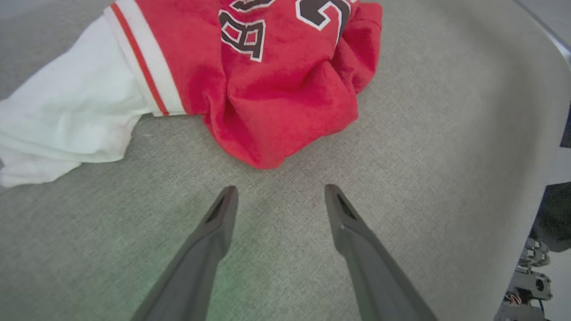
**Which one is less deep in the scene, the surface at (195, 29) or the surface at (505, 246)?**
The surface at (195, 29)

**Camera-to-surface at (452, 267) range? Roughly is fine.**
171 millimeters

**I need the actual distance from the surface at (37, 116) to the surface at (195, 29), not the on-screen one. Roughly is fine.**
95 millimeters

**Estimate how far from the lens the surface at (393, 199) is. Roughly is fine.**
173 millimeters

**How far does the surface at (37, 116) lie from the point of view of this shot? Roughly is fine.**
108 millimeters

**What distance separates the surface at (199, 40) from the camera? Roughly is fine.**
124 millimeters

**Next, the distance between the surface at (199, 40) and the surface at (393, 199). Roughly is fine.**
176 millimeters

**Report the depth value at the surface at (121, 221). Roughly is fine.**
133 millimeters

